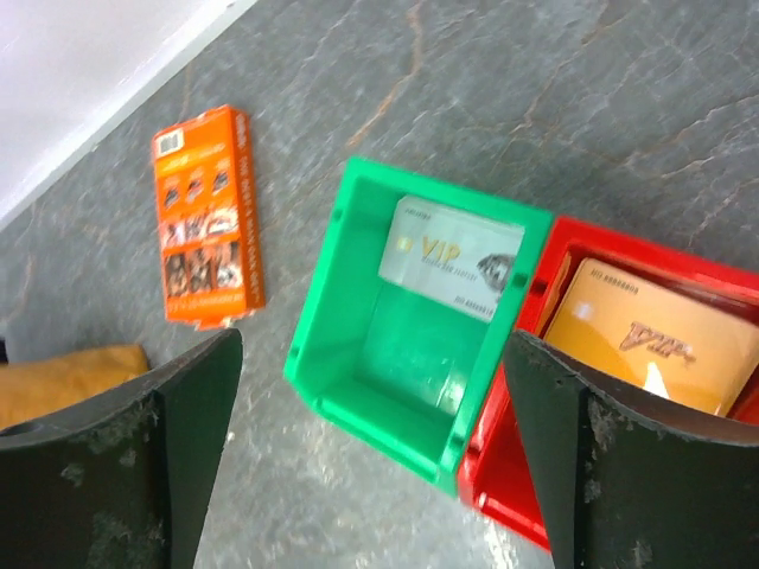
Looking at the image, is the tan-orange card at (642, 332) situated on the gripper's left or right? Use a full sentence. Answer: Relative to the end effector, the tan-orange card at (642, 332) falls on the right.
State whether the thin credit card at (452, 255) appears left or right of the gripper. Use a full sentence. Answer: From the hand's current position, the thin credit card at (452, 255) is to the right.
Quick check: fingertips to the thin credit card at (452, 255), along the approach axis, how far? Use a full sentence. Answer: In the gripper's forward direction, the gap from the tips to the thin credit card at (452, 255) measures 121 mm.
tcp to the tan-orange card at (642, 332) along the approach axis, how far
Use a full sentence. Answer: The forward distance from the fingertips along the gripper's pointing direction to the tan-orange card at (642, 332) is 51 mm.
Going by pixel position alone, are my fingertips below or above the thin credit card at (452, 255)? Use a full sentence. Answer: The fingertips appear below the thin credit card at (452, 255) in the image.
